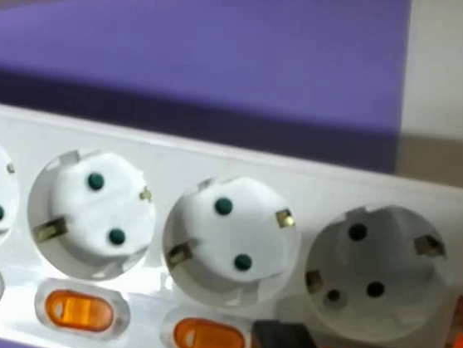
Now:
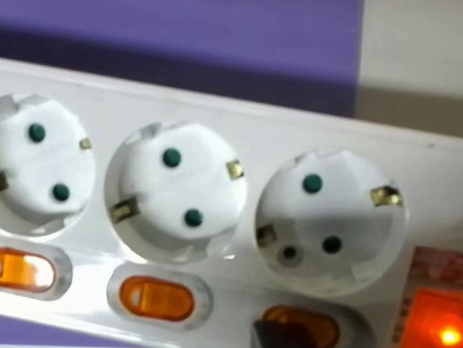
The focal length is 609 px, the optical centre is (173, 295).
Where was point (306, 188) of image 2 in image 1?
[352, 236]
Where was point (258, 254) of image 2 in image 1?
[307, 299]
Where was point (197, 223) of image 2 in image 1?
[246, 266]
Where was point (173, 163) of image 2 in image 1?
[225, 211]
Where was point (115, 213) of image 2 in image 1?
[172, 259]
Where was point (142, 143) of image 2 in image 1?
[197, 194]
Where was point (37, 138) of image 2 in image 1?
[96, 186]
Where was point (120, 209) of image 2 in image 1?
[176, 255]
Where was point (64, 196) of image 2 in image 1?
[120, 240]
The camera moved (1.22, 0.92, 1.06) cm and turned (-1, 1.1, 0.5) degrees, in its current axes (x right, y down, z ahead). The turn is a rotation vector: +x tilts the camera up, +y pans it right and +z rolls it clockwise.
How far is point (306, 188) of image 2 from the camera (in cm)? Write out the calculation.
Match in image 1: (352, 236)
Lens distortion: small
Without the rotation = (352, 236) rotated by (1, -1.1, -0.5) degrees = (339, 224)
Disparity in y = 224 - 188 = 36 px
Pixels from centre = 224 - 295 = -71 px
Depth = (focal length × move down - pixels from centre × move ahead) / disparity = (609 × 0.92 - (-71) × 1.06) / 36 = (560.28 - (-75.26)) / 36 = 635.54 / 36 = 17.7 cm
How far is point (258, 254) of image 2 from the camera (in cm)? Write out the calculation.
Match in image 1: (307, 299)
Lens distortion: small
Without the rotation = (307, 299) rotated by (1, -1.1, -0.5) degrees = (295, 287)
Disparity in x = 295 - 258 = 37 px
Pixels from centre = 295 - 173 = 122 px
Depth = (focal length × move right - pixels from centre × move ahead) / disparity = (609 × 1.22 - 122 × 1.06) / 37 = (742.98 - 129.32) / 37 = 613.66 / 37 = 16.6 cm
